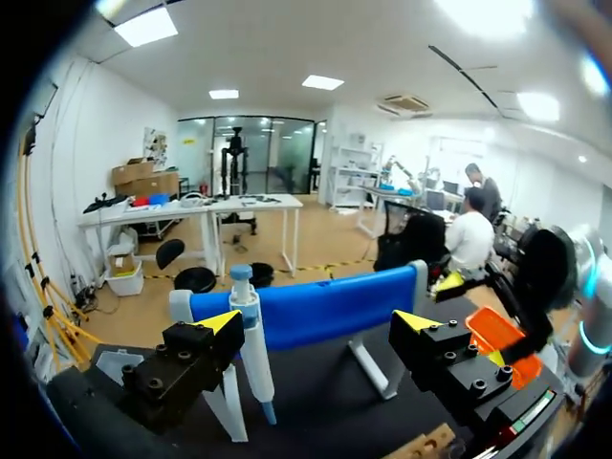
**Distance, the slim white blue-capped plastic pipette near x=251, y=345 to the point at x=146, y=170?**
3.67m

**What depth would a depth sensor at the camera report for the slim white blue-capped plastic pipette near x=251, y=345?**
0.14m

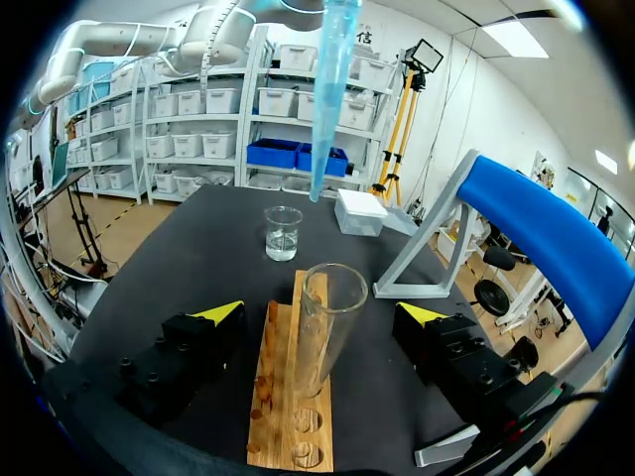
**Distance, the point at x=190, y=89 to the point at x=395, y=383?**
2.71m

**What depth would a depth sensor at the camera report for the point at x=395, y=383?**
0.20m

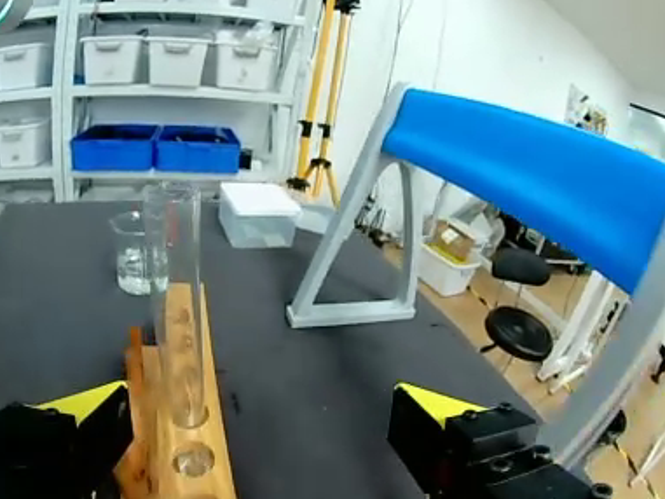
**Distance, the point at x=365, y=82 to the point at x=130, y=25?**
1.58m

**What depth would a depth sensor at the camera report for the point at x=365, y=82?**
2.39m

